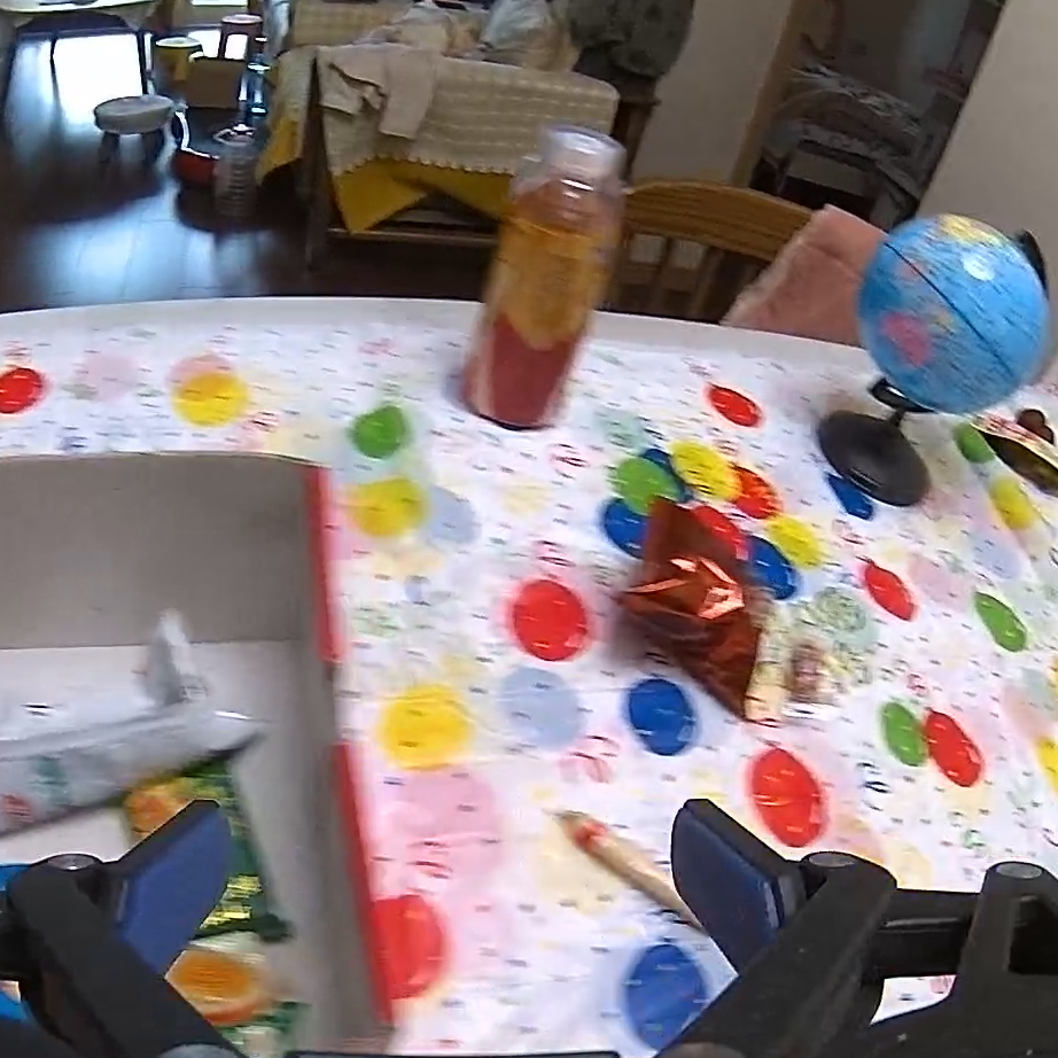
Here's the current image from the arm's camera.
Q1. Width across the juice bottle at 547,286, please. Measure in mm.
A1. roughly 65 mm

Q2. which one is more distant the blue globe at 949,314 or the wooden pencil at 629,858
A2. the blue globe

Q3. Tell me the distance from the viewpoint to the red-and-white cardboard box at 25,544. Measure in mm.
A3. roughly 317 mm

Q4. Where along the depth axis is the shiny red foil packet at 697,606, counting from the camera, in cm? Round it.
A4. roughly 38 cm

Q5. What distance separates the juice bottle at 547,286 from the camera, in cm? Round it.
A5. roughly 45 cm

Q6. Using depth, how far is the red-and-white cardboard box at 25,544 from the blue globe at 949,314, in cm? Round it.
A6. roughly 52 cm

